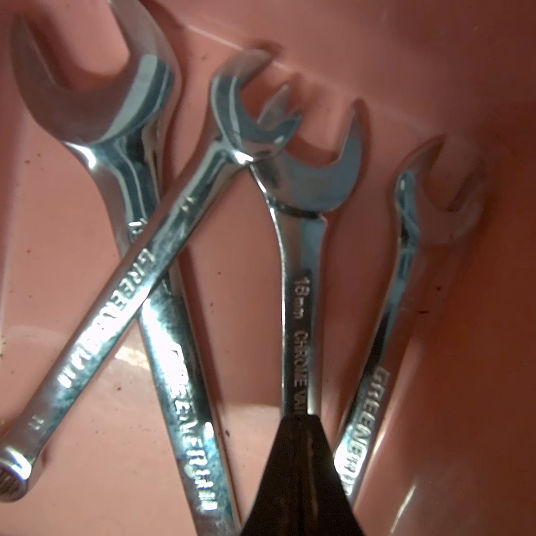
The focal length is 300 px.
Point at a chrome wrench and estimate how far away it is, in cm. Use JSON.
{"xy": [235, 142], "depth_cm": 8.0}
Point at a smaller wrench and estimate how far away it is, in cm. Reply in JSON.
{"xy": [429, 226], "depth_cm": 9.4}
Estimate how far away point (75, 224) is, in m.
0.084
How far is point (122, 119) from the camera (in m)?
0.074
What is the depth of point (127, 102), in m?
0.073
